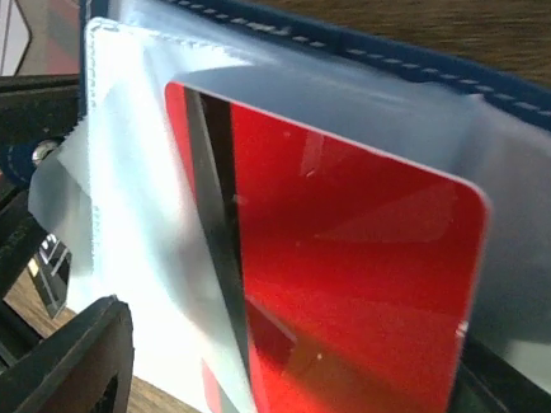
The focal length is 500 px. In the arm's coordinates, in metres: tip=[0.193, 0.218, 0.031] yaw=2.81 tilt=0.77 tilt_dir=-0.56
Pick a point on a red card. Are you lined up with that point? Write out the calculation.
Red card: pixel (358, 262)
Where the gripper would land, going straight down: (260, 326)
Gap right in the image ≈ 0.023 m
Gap up in the image ≈ 0.024 m
Image right, in the arm's axes = (cos(yaw), sin(yaw)) = (cos(2.81), sin(2.81)) = (-0.946, 0.326)
Image up, in the arm's axes = (-sin(yaw), cos(yaw)) = (-0.326, -0.946)
Move = gap right × image right + gap up × image up = 0.023 × (-0.946, 0.326) + 0.024 × (-0.326, -0.946) = (-0.030, -0.015) m
New position = tip + move = (0.193, 0.218) + (-0.030, -0.015) = (0.163, 0.203) m
Length of the move = √((-0.030)² + (-0.015)²) = 0.034 m
Lined up (within 0.02 m)? 0.034 ≥ 0.02, so no
